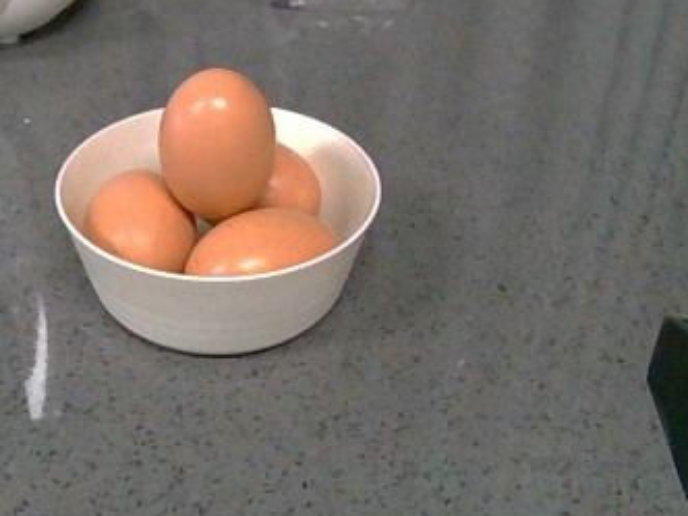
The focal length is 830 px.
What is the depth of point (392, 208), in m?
0.369
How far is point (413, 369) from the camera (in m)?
0.283
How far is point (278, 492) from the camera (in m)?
0.242
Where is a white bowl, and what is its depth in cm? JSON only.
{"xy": [193, 313], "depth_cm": 26.7}
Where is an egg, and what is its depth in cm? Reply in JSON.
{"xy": [216, 127], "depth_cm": 27.9}
